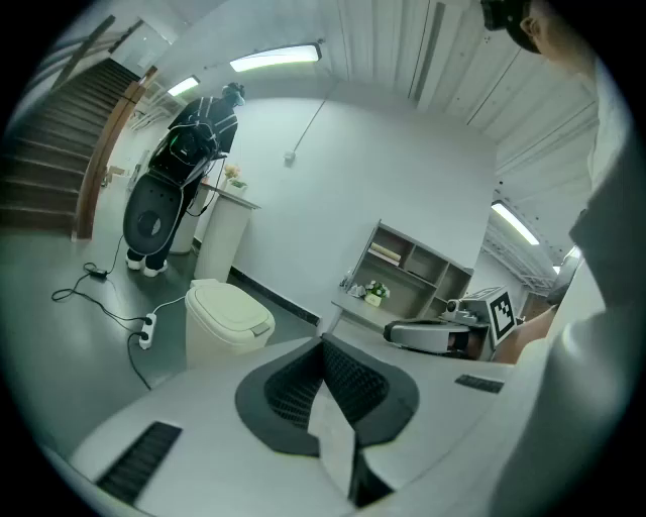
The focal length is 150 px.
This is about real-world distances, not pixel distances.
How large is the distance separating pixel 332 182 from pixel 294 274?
3.037ft

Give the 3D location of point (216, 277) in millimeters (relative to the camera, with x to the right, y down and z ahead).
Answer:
(-908, 151, 1127)

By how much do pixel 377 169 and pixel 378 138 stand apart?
14.11 inches

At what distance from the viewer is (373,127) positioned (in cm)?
122.2

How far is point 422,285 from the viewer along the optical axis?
1.18 meters

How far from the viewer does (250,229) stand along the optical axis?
1473mm

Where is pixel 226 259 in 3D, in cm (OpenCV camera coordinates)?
(-81.8, -0.3, 115.3)

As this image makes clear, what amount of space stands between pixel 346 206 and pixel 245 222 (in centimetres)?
88.1

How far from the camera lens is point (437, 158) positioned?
1131 mm

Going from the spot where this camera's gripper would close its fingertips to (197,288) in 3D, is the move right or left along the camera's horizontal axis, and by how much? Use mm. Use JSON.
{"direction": "left", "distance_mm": 444}

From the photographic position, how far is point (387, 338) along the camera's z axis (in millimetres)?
180

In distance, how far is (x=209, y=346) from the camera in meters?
0.36

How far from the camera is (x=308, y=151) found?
134.2 cm

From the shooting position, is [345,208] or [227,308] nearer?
[227,308]

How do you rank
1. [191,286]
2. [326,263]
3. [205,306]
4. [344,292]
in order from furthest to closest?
1. [326,263]
2. [344,292]
3. [191,286]
4. [205,306]

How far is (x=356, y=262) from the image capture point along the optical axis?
4.259ft

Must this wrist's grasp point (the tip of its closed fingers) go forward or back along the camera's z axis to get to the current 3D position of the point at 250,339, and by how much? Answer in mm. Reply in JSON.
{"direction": "forward", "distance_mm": 257}

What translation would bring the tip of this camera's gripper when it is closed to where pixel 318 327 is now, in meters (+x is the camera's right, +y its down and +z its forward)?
(-0.062, 0.596, 1.263)

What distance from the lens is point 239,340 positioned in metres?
0.35

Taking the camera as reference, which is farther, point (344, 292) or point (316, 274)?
point (316, 274)

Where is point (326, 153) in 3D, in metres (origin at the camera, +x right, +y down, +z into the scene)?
(0.023, -1.027, 1.312)

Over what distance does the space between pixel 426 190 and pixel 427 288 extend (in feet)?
2.90

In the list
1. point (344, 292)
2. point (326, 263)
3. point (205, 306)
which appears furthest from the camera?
point (326, 263)

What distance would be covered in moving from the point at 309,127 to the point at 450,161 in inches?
59.29

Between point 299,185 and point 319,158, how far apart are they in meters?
0.34

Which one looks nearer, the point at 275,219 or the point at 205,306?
the point at 205,306

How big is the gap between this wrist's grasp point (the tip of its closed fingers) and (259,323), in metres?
0.41
